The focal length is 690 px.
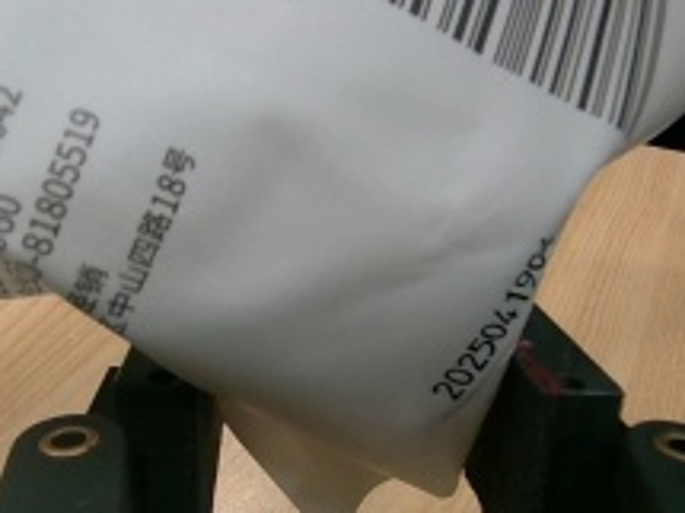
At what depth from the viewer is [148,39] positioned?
0.061 meters

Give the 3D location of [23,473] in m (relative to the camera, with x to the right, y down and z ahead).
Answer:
(-0.029, 0.020, 0.059)

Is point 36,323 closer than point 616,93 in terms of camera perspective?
No

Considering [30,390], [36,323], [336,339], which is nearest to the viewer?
[336,339]

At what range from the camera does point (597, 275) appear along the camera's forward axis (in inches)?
10.77

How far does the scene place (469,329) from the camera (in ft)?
0.207

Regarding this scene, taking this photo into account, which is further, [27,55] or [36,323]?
[36,323]

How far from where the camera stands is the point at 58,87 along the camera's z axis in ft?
0.196

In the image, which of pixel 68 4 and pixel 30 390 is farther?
pixel 30 390

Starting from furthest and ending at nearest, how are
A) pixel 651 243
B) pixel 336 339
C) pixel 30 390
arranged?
1. pixel 651 243
2. pixel 30 390
3. pixel 336 339

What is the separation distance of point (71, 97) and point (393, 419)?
0.042 meters

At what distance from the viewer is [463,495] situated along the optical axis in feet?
0.598

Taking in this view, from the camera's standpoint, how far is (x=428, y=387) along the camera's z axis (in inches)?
2.58

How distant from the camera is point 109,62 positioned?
0.199 ft

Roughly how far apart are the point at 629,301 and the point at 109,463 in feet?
0.771

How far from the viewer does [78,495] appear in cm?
5.7

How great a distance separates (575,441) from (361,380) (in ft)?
0.080

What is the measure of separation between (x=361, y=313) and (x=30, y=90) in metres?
0.035

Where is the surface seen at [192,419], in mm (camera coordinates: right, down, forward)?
(-15, 17, 69)

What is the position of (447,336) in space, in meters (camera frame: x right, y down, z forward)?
(0.009, 0.007, 0.062)

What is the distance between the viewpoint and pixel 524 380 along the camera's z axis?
7.4 centimetres

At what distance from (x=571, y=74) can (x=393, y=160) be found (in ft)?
0.099

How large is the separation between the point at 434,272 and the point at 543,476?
1.10 inches
